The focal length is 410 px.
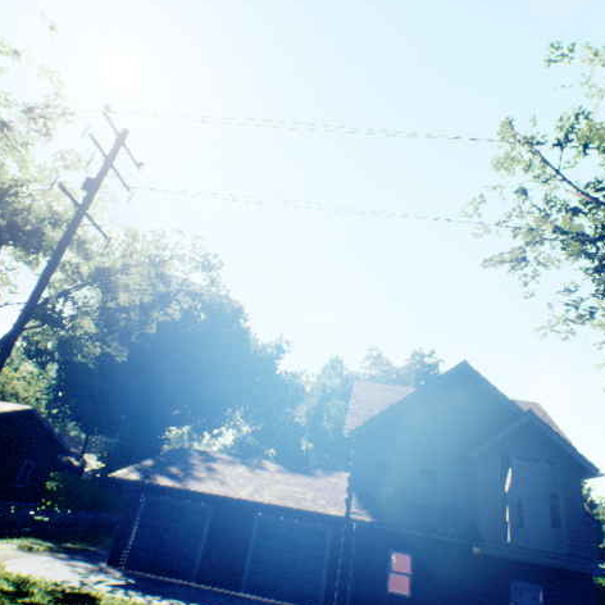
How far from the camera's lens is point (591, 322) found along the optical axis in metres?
20.6

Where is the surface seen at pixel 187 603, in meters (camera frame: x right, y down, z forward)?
(-3.88, 10.33, 14.27)

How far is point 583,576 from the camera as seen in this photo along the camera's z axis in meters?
15.9

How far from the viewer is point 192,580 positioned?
17.8 meters

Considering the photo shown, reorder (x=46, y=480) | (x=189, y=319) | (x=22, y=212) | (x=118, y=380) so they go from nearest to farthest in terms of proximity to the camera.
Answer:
(x=22, y=212) → (x=46, y=480) → (x=118, y=380) → (x=189, y=319)

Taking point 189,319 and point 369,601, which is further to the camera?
point 189,319

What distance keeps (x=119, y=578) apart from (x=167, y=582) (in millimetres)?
1847

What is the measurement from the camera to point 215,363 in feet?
167

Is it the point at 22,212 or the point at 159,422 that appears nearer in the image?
the point at 22,212

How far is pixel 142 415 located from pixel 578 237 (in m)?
40.9

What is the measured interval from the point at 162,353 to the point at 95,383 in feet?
24.8

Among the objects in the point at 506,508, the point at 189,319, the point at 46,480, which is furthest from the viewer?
the point at 189,319

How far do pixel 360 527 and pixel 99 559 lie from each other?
39.9 feet

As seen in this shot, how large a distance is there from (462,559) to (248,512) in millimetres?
9407

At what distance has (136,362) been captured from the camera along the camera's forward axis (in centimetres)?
4301

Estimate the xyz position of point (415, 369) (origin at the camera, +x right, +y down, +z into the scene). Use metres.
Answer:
(17.35, 10.31, 61.16)

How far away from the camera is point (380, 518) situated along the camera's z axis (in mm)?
16931

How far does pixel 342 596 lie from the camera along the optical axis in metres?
16.7

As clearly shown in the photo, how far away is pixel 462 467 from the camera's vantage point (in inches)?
724

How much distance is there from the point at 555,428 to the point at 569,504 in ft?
18.3

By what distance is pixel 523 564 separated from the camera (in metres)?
16.4

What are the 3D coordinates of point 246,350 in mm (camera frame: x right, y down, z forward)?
(-6549, 5908, 49937)

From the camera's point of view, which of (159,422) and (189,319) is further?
(189,319)
